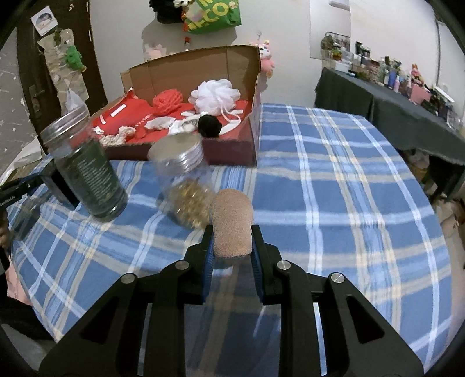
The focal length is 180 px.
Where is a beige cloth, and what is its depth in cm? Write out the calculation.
Location: (231, 207)
Endpoints: (212, 223), (252, 223)
Apparent size = 252 − 212 = 40 px
Real size ≈ 2.5 cm
Distance = focal length × real size / apparent size = 180 × 2.5 / 40 = 11.2 cm
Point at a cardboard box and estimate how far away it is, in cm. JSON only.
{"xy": [183, 71], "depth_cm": 36.7}
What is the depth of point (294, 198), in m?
0.177
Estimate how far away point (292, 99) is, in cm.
112.2
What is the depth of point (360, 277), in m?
0.105
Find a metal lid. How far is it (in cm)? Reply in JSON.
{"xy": [178, 153], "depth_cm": 11.5}
